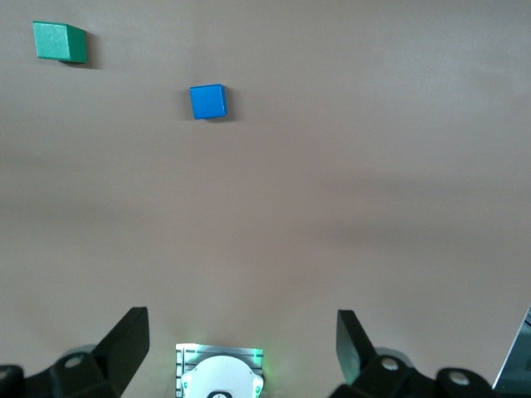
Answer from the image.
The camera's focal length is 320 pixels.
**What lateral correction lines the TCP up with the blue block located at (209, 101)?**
Left: 7.7 cm

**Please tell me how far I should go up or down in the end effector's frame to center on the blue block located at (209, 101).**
Up: 17.4 cm

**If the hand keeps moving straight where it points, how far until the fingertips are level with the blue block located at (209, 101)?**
36.4 cm

